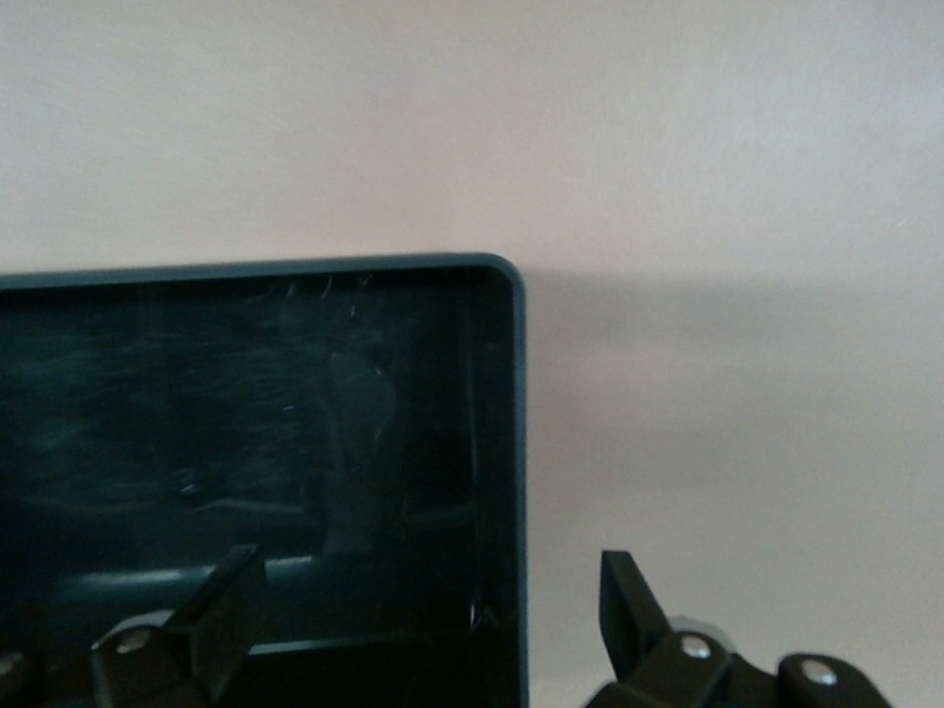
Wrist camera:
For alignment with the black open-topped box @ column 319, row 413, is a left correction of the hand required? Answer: Yes.
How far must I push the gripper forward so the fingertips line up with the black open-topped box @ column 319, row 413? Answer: About 12.6 cm.
